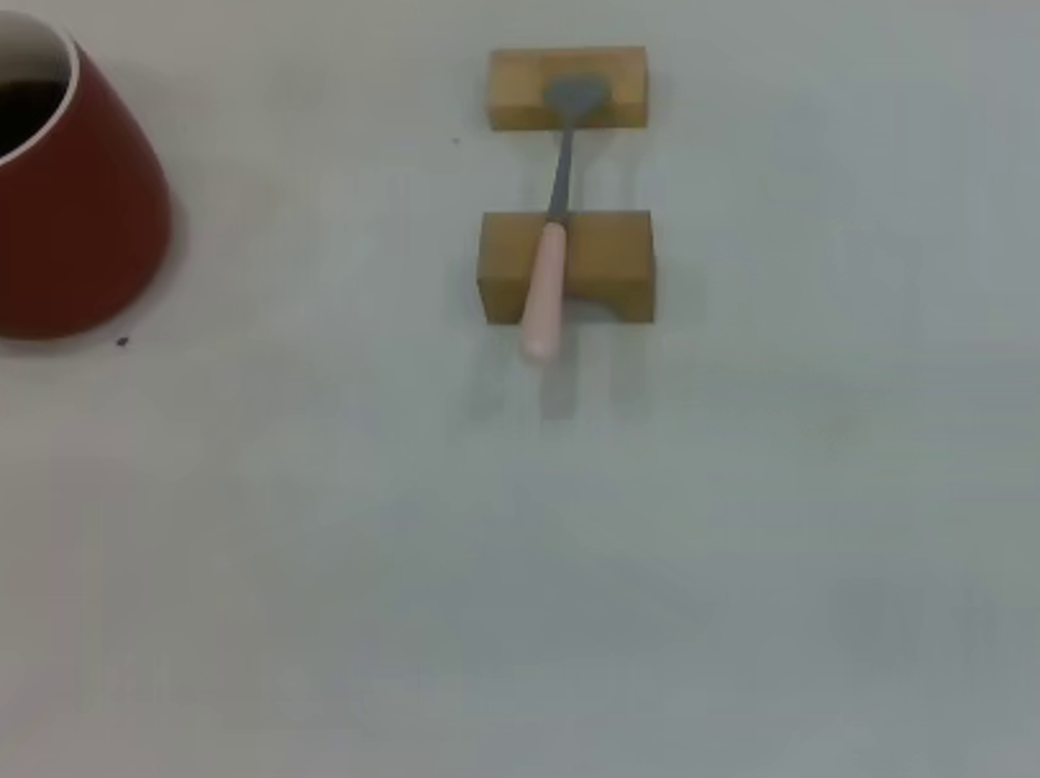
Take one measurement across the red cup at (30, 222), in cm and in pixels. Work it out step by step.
Actual size ≈ 10.9 cm
Edge pixels: (30, 16), (30, 339)
Apparent size = 339 − 16 = 323 px
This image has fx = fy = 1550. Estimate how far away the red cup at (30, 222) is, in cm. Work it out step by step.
Distance = focal length × actual size / apparent size = 1550 × 10.9 / 323 = 52.3 cm
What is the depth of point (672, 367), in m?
0.55
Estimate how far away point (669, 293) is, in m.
0.56
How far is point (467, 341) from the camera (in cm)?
55.2
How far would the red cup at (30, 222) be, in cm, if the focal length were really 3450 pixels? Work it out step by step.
Distance = focal length × actual size / apparent size = 3450 × 10.9 / 323 = 116.4 cm
